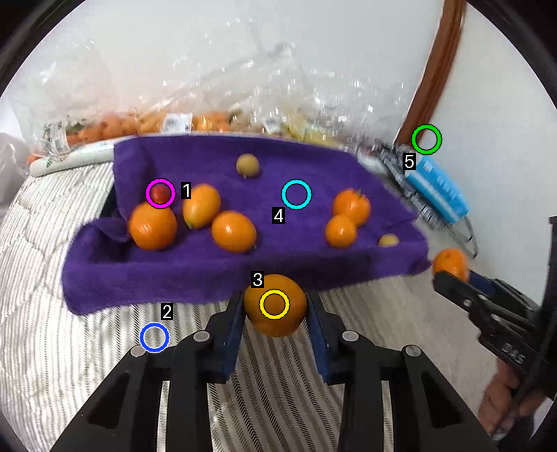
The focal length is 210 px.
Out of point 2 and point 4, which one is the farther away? Point 4.
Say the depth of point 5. ~49.7 centimeters.
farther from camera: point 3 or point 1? Point 1.
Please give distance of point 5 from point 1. ~72.8 centimeters.
